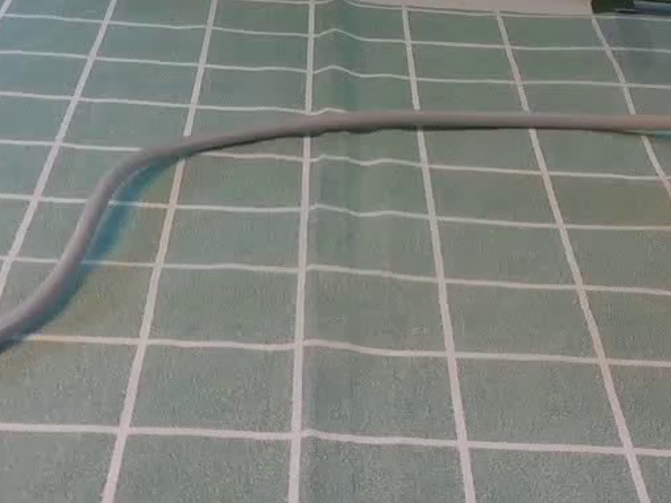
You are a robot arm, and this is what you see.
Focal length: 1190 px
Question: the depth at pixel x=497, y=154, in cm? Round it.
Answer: 49 centimetres

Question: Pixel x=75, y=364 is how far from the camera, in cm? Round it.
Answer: 38 centimetres

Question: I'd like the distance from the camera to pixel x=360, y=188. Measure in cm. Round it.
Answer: 47 centimetres

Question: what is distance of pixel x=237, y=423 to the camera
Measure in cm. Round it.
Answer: 36 centimetres

